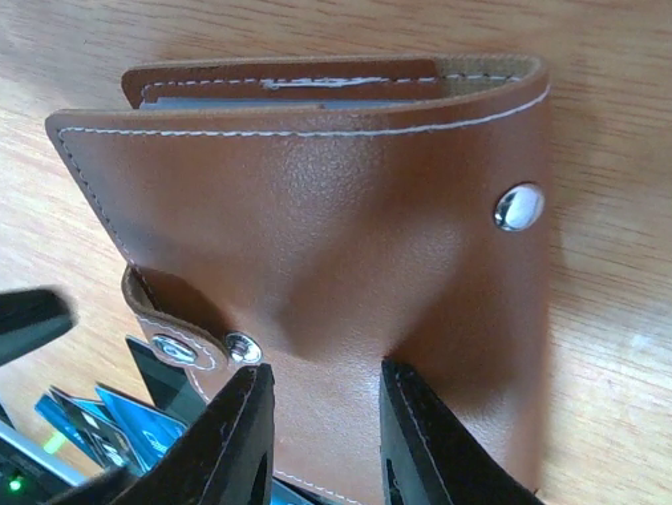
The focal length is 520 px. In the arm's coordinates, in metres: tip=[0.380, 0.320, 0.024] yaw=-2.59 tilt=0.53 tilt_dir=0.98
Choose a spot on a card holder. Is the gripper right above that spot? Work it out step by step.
Card holder: at (323, 222)
Going straight down, the gripper lands at: (336, 376)
Gap right in the picture ≈ -0.002 m
Gap up in the picture ≈ 0.038 m
Picture right, in the arm's axes = (cos(yaw), sin(yaw)) = (cos(-2.59), sin(-2.59)) = (-0.852, -0.524)
Picture up, in the arm's axes = (-sin(yaw), cos(yaw)) = (0.524, -0.852)
Move = gap right * picture right + gap up * picture up = -0.002 * (-0.852, -0.524) + 0.038 * (0.524, -0.852) = (0.022, -0.031) m
Target = tip + move = (0.380, 0.320) + (0.022, -0.031) = (0.402, 0.289) m
Distance to move = sqrt(0.022^2 + (-0.031)^2) = 0.038 m
Lined up (within 0.02 m)? 0.038 >= 0.02, so no
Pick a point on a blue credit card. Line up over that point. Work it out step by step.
Blue credit card: at (152, 432)
Going straight down, the gripper lands at: (336, 376)
Gap right in the picture ≈ -0.094 m
Gap up in the picture ≈ -0.124 m
Picture right, in the arm's axes = (cos(yaw), sin(yaw)) = (cos(-2.59), sin(-2.59)) = (-0.852, -0.524)
Picture up, in the arm's axes = (-sin(yaw), cos(yaw)) = (0.524, -0.852)
Move = gap right * picture right + gap up * picture up = -0.094 * (-0.852, -0.524) + (-0.124) * (0.524, -0.852) = (0.015, 0.155) m
Target = tip + move = (0.380, 0.320) + (0.015, 0.155) = (0.395, 0.475) m
Distance to move = sqrt(0.015^2 + 0.155^2) = 0.156 m
Lined up before the move (within 0.02 m)? 0.156 >= 0.02, so no
